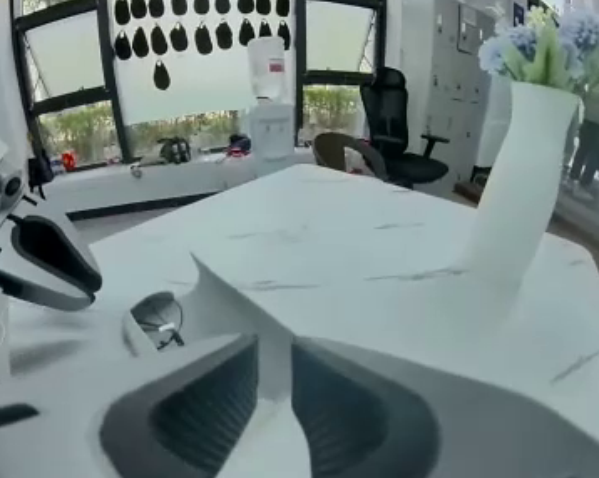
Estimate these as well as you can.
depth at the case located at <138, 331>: 0.202 m.
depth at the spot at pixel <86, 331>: 0.206 m.
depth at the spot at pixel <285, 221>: 0.411 m.
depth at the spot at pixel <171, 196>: 2.044 m.
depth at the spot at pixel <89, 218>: 1.852 m.
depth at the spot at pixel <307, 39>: 1.981 m.
